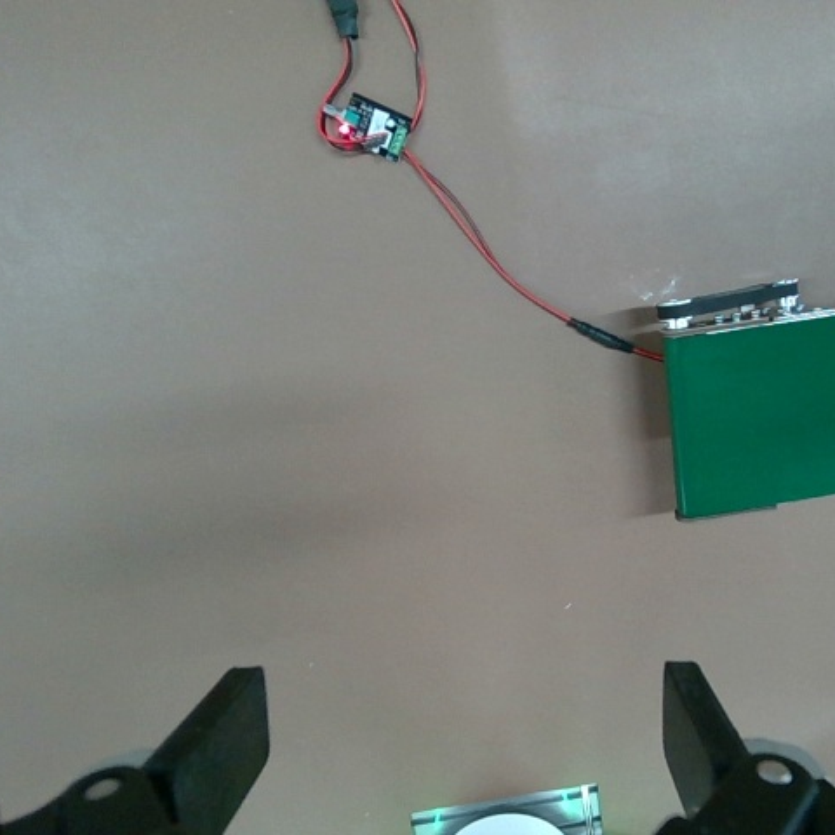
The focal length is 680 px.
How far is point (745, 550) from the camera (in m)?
0.638
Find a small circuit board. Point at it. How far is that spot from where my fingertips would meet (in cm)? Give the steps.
Where the fingertips would meet: pixel (469, 680), depth ≈ 16.4 cm
Small circuit board: pixel (373, 122), depth ≈ 51.5 cm
Ahead = object depth − fingertip depth = 51.5 − 16.4 = 35.1 cm
Right of the fingertips ≈ -9.6 cm
Down from the fingertips ≈ -29.4 cm
Total distance = √(ahead² + right² + down²) = √(35.1² + (-9.6)² + (-29.4)²) = 46.8 cm
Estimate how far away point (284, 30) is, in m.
0.502
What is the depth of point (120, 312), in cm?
54.6
